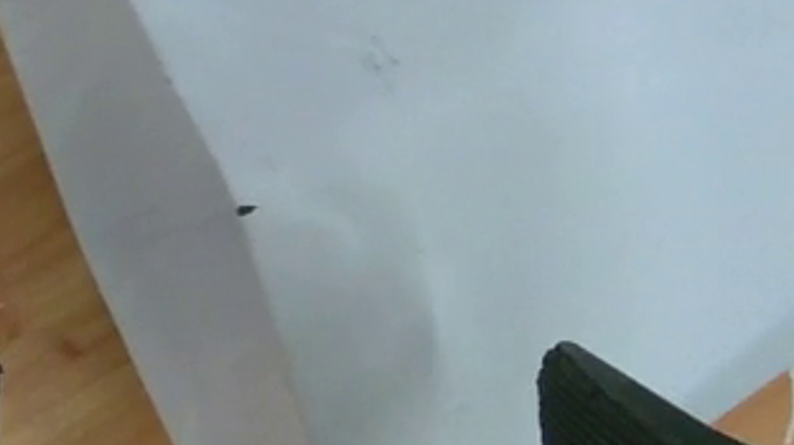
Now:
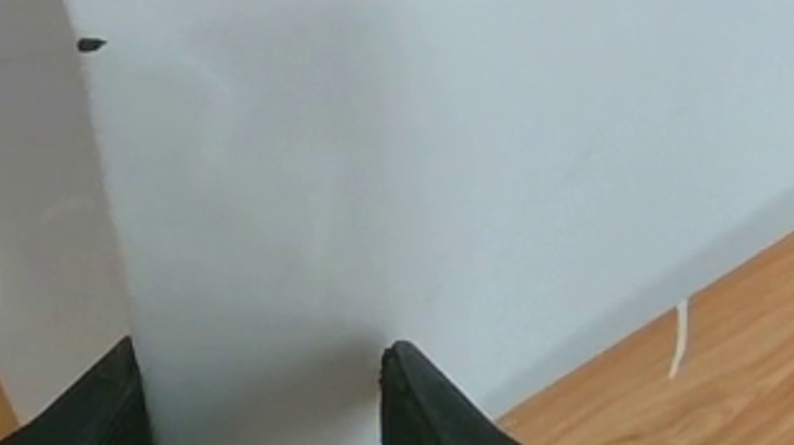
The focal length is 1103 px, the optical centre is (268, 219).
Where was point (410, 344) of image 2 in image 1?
moved
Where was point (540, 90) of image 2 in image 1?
[563, 142]
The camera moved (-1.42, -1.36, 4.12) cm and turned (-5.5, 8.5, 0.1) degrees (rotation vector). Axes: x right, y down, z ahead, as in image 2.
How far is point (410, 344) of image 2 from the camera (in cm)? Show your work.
Match in image 1: it moved, so can't triangulate
Estimated depth ≈ 14.1 cm
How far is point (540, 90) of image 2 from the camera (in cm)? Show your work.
Match in image 1: (563, 142)
Lens distortion: small
Without the rotation = (563, 142) rotated by (5.5, -8.5, -0.1) degrees = (395, 38)
Disparity in x = 395 - 540 = -145 px
Pixels from centre = 395 - 268 = 127 px
Depth = (focal length · move right - pixels from centre · move ahead) / disparity = (1103 · (-1.42) - 127 · 4.12) / (-145) = (-1566.26 - 523.24) / (-145) = -2089.5 / (-145) = 14.4 cm
